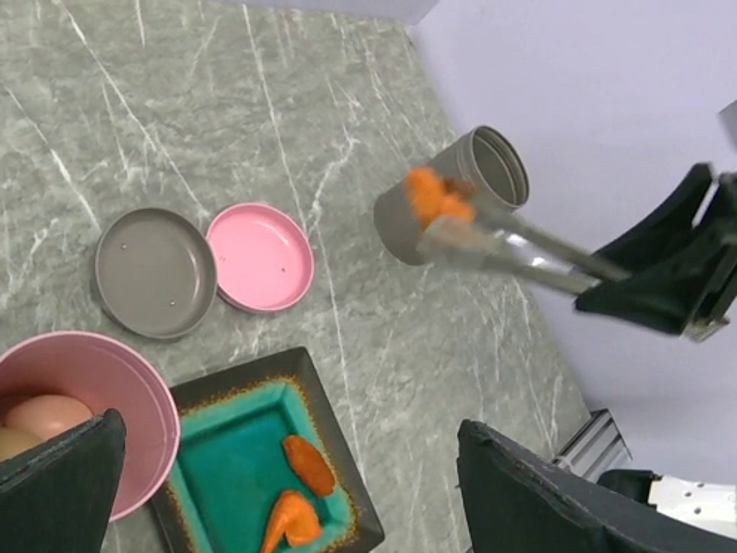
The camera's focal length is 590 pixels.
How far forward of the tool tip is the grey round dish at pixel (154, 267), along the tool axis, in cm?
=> 30.7 cm
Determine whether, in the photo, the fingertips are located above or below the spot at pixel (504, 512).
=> above
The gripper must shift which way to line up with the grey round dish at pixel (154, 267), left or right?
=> left
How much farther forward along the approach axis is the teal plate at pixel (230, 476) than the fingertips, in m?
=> 0.162 m
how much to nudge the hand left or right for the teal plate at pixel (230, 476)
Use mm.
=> left 67 mm
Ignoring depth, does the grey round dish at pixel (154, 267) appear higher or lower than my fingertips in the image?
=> higher
